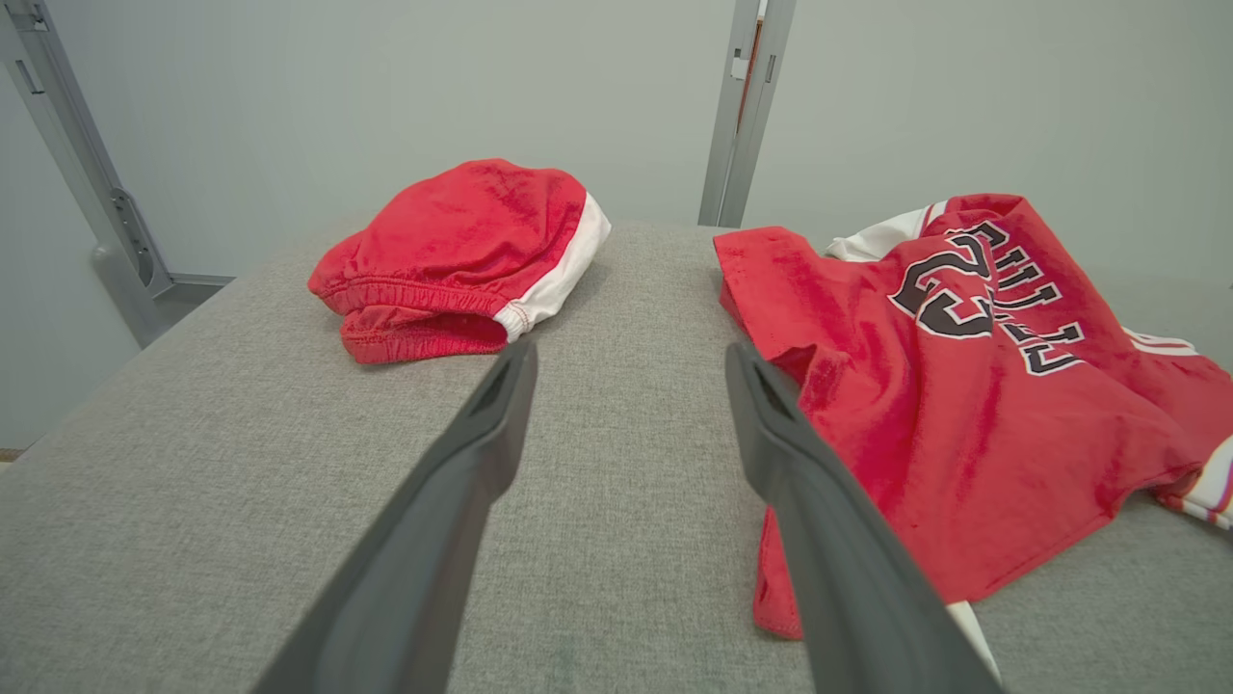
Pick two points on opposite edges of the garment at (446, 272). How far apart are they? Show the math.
True size ≈ 17.6 cm
Opposite edges: (342, 338), (583, 187)
Size in the image = √((583 - 342)² + (338 - 187)²) = 284 px
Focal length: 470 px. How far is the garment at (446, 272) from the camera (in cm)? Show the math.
Depth = focal length · true size / size in the image = 470 · 17.6 / 284 = 29.1 cm
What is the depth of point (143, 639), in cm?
15.2
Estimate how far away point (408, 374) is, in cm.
25.3
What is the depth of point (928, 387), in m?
0.23
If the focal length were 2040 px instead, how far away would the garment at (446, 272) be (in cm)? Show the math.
Depth = focal length · true size / size in the image = 2040 · 17.6 / 284 = 126.4 cm
